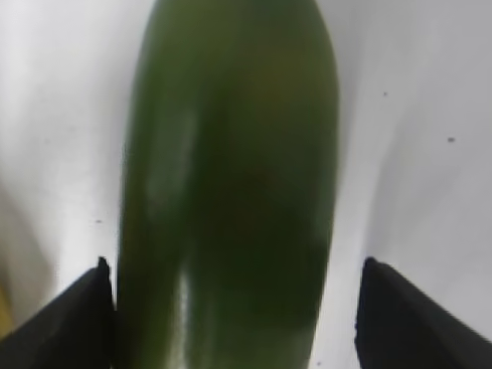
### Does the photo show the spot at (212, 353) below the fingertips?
yes

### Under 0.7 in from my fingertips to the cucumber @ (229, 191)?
no

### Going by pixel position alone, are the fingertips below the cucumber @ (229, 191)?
yes

